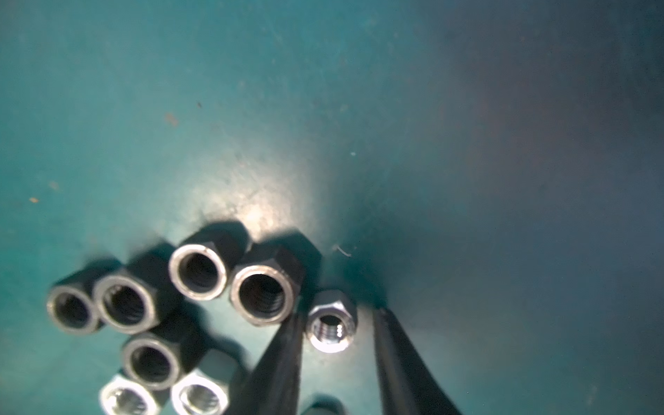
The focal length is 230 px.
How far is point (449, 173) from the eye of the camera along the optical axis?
0.083 m

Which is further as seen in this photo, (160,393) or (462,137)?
(160,393)

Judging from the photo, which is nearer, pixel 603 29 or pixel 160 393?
pixel 603 29

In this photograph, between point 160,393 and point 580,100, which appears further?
point 160,393

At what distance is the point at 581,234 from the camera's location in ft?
0.281

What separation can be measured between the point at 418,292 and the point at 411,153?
5.1cm

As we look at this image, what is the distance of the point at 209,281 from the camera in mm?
90

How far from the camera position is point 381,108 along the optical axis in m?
0.079

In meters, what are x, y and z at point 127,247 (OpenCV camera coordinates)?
(-0.083, 0.015, 0.095)

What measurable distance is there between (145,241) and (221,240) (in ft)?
0.117

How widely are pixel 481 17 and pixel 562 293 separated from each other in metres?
0.097

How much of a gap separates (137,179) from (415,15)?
112 millimetres

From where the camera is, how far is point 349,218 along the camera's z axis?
0.289ft

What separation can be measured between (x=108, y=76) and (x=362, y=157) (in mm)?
94

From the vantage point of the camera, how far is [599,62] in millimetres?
73

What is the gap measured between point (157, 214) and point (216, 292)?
3.8 cm

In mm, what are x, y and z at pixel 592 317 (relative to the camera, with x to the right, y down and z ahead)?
(101, 40, 93)

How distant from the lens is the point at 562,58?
0.241 ft

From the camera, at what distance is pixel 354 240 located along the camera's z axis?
0.295 ft

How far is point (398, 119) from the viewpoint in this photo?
80 mm

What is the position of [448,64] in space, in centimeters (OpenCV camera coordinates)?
(3.8, -4.3, 7.5)
